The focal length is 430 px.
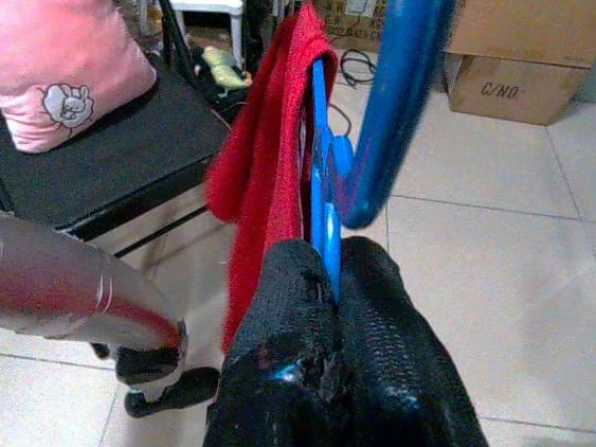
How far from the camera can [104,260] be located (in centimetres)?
42.7

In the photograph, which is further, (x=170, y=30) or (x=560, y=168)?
(x=560, y=168)

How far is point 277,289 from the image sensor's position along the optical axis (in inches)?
2.83

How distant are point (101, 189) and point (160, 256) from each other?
0.38 m

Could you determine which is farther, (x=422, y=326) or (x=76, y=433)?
(x=76, y=433)

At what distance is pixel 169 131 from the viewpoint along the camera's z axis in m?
0.74

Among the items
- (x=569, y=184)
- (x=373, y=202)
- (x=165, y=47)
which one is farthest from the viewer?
(x=569, y=184)

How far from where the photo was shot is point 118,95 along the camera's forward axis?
730 mm

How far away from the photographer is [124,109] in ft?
2.53

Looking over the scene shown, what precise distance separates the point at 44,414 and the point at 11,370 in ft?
0.41

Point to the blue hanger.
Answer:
[398,78]

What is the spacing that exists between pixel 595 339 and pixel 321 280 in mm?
1108

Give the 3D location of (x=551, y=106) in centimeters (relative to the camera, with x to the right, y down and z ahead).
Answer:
(77.2, -35.7, 129.5)

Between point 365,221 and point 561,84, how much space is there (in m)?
1.46

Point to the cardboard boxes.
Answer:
(521, 25)

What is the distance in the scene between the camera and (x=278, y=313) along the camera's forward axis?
0.218 feet

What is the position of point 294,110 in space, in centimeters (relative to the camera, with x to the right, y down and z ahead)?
(-0.1, -3.6, 13.4)

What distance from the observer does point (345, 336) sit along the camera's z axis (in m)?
0.07

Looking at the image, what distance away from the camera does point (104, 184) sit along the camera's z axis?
663 mm
